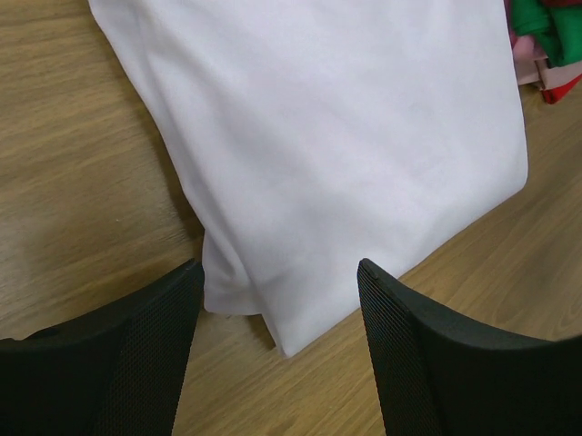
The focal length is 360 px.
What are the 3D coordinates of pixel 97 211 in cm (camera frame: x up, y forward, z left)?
(0.5, 15.4, 8.5)

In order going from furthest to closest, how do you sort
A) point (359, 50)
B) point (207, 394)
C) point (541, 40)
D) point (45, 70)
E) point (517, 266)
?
point (517, 266)
point (541, 40)
point (359, 50)
point (207, 394)
point (45, 70)

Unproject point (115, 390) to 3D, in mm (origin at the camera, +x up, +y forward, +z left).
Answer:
(-37, 78, 39)

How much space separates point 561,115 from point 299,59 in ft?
1.078

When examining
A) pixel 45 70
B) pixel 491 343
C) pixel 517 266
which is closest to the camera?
pixel 491 343

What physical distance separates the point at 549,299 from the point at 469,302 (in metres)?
0.132

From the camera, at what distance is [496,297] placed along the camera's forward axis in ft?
1.002

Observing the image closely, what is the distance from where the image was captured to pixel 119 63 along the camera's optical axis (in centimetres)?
15.8

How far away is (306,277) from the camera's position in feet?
0.568

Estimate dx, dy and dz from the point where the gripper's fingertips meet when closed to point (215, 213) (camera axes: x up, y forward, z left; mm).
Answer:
(23, 5, 27)

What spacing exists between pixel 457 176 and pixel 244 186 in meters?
0.140

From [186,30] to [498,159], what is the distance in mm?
214

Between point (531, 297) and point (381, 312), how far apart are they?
300mm

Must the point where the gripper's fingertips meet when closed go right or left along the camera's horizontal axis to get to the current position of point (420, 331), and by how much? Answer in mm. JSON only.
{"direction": "right", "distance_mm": 34}

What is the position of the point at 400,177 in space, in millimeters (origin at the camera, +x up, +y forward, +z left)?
(25, 196, -59)

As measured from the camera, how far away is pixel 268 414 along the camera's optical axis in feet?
0.644

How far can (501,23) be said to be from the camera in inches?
9.42

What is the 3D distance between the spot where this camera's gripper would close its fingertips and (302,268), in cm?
2.5

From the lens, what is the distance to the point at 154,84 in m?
0.148

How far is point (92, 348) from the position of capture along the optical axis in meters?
0.070

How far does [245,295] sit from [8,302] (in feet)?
0.310

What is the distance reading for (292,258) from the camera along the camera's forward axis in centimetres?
16.8

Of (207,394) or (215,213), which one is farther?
(207,394)

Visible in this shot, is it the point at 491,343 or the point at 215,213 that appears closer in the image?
the point at 491,343

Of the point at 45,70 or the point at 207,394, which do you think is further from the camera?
the point at 207,394

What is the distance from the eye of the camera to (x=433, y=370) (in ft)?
0.231

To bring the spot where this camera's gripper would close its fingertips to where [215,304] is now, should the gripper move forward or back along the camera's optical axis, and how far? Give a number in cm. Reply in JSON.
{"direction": "forward", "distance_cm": 2.2}
